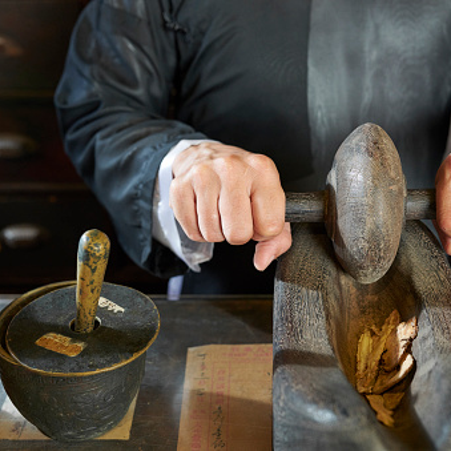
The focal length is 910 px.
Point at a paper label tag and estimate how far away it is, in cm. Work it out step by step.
Location: (61, 343)
Edges: (37, 339), (84, 347)
Apparent span = √((84 - 37)² + (347 - 339)²) = 48 px
Actual span ≈ 4.1 cm
Distance = focal length × actual span / apparent span = 910 × 4.1 / 48 = 77.7 cm
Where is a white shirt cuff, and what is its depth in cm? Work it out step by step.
Location: (166, 214)
Edges: (168, 152), (193, 270)
Apparent span = √((193 - 168)² + (270 - 152)²) = 121 px
Actual span ≈ 13.0 cm
Distance = focal length × actual span / apparent span = 910 × 13.0 / 121 = 97.8 cm
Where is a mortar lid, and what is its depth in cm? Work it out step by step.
Location: (76, 349)
Edges: (5, 342), (158, 321)
Apparent span = √((158 - 5)² + (342 - 321)²) = 154 px
Actual span ≈ 13.6 cm
Distance = focal length × actual span / apparent span = 910 × 13.6 / 154 = 80.4 cm
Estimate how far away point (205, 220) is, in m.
0.816
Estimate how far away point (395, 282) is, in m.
0.829
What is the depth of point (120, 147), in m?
1.004
